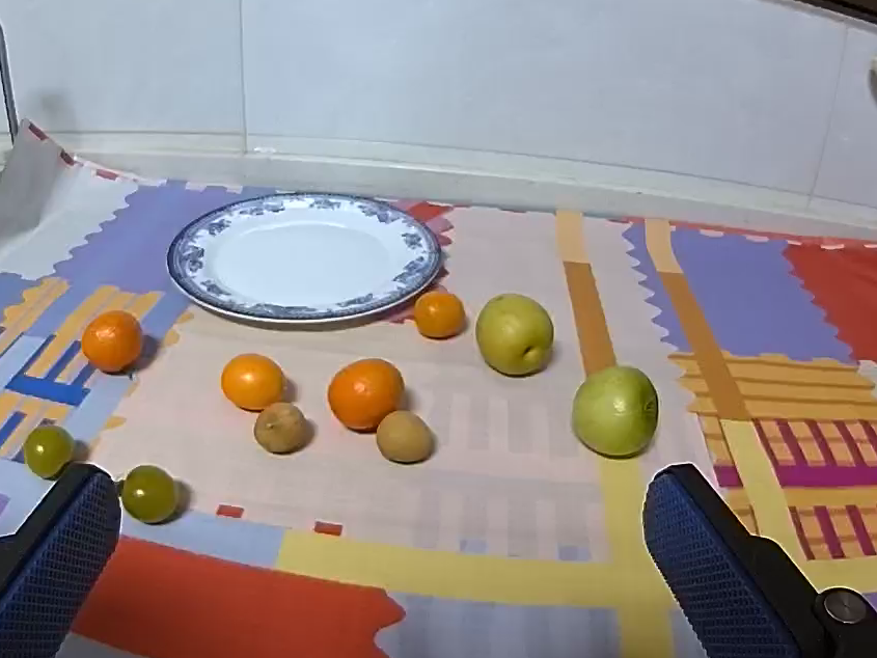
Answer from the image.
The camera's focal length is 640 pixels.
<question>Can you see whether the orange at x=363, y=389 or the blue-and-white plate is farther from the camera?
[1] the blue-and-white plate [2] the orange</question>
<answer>1</answer>
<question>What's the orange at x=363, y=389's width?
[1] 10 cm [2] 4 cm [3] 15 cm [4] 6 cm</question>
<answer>2</answer>
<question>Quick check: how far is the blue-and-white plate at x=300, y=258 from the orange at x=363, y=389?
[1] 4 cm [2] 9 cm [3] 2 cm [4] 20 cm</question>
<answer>4</answer>
